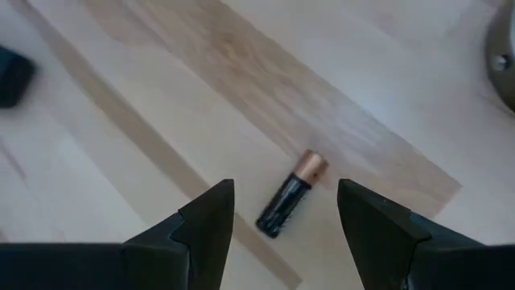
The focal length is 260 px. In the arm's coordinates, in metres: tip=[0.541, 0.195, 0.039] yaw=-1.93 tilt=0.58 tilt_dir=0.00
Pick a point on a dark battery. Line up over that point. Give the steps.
Dark battery: pixel (302, 178)
Going straight down, the gripper lands at: (292, 190)
Gap right in the picture ≈ 0.005 m
Gap up in the picture ≈ 0.007 m
Picture right, in the arm's axes = (cos(yaw), sin(yaw)) = (cos(-1.93), sin(-1.93)) = (-0.352, -0.936)
Picture up, in the arm's axes = (-sin(yaw), cos(yaw)) = (0.936, -0.352)
Move = gap right * picture right + gap up * picture up = 0.005 * (-0.352, -0.936) + 0.007 * (0.936, -0.352) = (0.005, -0.007) m
Goal = tip + move = (0.541, 0.195) + (0.005, -0.007) = (0.546, 0.188) m
Distance to move = sqrt(0.005^2 + (-0.007)^2) = 0.009 m
Lined up to begin with (within 0.02 m)? 0.009 < 0.02, so yes
